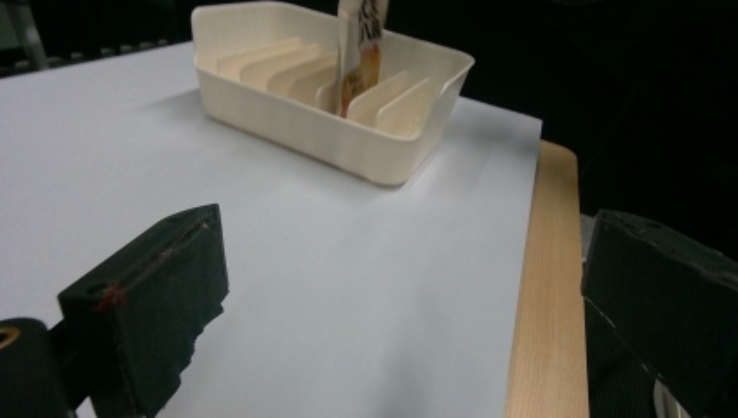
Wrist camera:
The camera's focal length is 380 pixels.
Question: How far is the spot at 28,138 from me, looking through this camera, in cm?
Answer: roughly 28.9 centimeters

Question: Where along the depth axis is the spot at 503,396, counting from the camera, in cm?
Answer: roughly 18.2 centimeters

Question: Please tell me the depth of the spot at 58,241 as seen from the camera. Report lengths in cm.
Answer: roughly 21.4 centimeters

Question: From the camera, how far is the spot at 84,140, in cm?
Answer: roughly 29.8 centimeters

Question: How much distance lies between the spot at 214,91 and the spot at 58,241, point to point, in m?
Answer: roughly 0.173 meters

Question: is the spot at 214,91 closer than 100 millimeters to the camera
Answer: no

